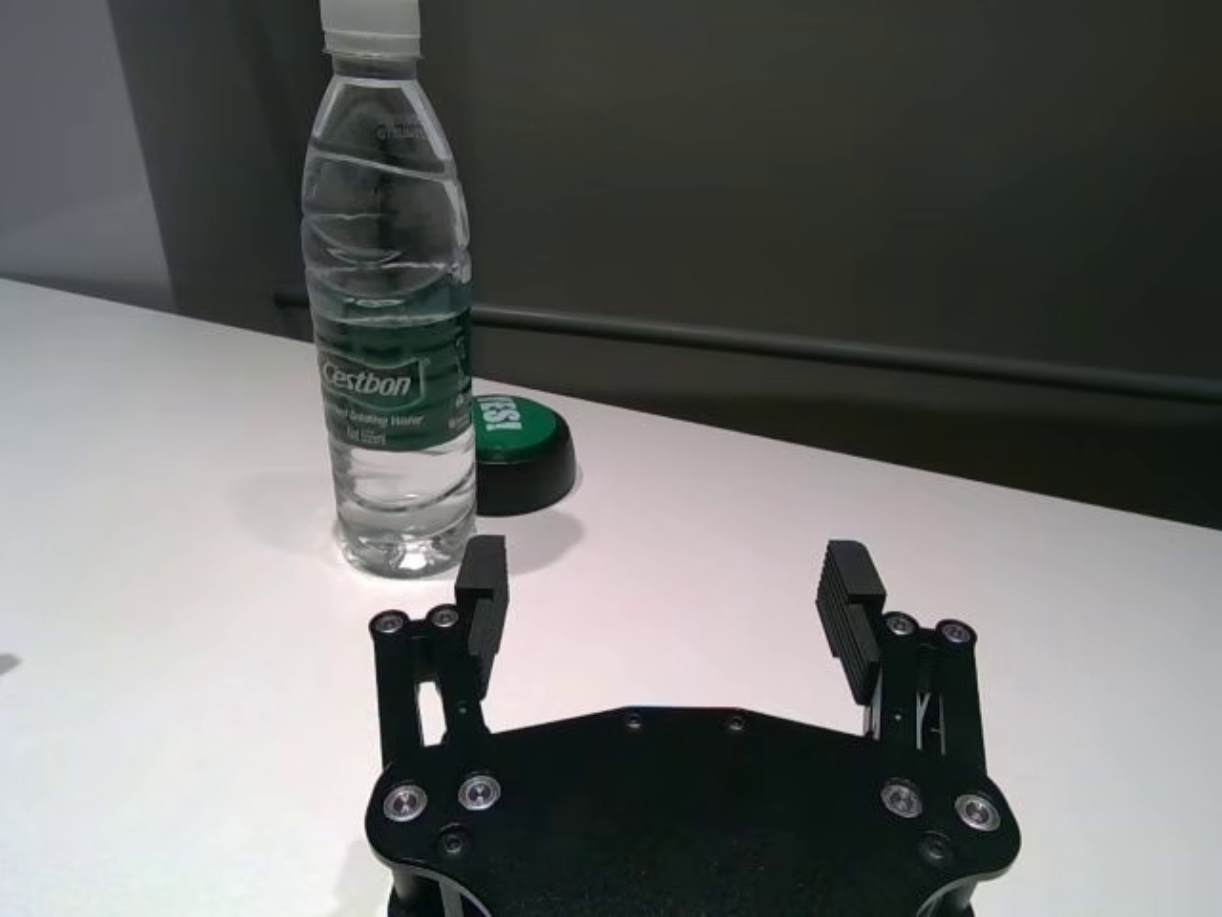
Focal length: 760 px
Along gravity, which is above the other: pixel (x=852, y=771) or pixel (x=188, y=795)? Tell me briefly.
It's pixel (x=852, y=771).
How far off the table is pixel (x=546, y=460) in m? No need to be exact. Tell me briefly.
Its height is 0.02 m.
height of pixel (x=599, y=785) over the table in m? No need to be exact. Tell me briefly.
Its height is 0.12 m.
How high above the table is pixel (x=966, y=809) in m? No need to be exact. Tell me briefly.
It's 0.12 m up.
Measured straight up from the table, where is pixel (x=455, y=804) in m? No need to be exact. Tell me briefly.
It's 0.12 m up.
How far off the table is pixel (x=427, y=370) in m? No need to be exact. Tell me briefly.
It's 0.10 m up.
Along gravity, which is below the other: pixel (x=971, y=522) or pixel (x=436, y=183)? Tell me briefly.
Pixel (x=971, y=522) is lower.
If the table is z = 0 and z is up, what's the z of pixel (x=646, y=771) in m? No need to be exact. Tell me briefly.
It's 0.12 m up.
